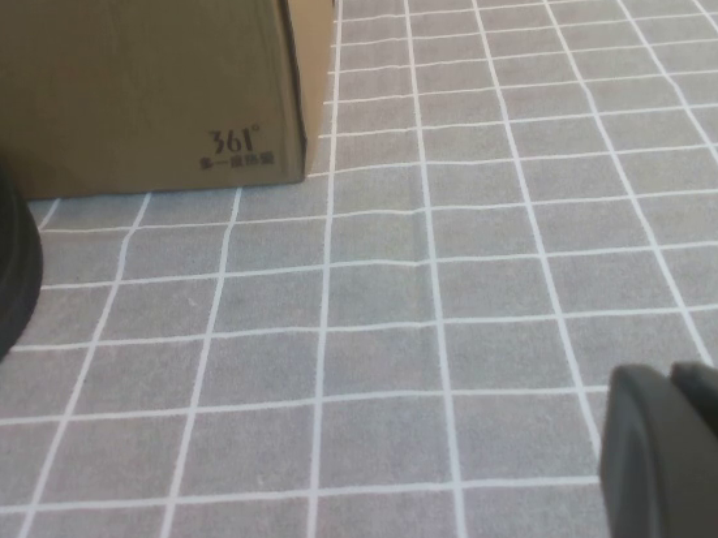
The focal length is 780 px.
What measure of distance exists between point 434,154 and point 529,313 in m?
0.129

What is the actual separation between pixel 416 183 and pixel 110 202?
0.158 metres

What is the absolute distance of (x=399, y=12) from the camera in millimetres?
563

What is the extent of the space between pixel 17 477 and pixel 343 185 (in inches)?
8.04

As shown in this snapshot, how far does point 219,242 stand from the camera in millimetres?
375

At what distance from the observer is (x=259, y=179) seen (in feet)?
1.331

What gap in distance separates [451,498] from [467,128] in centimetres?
23.8

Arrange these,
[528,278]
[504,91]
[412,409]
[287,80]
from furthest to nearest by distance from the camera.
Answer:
[504,91], [287,80], [528,278], [412,409]

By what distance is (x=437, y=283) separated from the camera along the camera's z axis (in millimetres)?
340

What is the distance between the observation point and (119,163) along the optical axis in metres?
0.400

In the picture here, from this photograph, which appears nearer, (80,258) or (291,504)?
(291,504)

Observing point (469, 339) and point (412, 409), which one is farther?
point (469, 339)

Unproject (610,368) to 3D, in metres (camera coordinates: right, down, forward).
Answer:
(0.095, 0.037, 0.297)

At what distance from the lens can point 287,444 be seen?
280mm

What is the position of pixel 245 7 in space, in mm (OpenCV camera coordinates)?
(-49, -113, 342)

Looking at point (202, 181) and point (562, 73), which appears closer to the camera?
point (202, 181)

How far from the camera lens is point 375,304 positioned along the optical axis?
0.333 meters

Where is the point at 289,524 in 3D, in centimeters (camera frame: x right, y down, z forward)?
(-2.3, 8.3, 25.6)

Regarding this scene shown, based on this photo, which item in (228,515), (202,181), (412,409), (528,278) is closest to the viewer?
(228,515)

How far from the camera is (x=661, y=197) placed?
377mm

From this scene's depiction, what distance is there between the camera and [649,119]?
43.1 centimetres

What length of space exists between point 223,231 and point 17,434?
0.133 m

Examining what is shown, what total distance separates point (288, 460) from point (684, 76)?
1.109 feet
